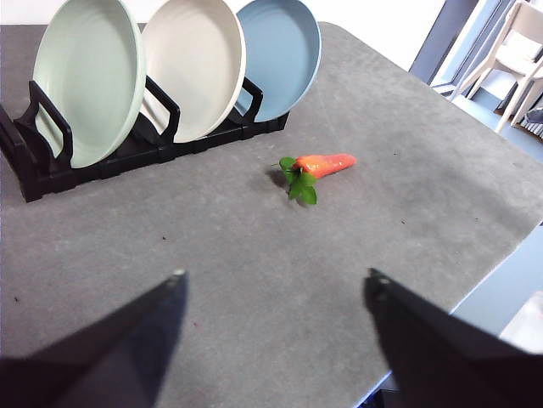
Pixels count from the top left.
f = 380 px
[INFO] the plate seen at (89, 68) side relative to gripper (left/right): left
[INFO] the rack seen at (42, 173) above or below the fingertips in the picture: above
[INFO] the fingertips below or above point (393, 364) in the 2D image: above
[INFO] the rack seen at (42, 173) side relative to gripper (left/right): left
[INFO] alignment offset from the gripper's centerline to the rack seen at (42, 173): left 10.1 inches, down 1.8 inches
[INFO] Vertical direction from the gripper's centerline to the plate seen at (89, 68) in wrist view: up
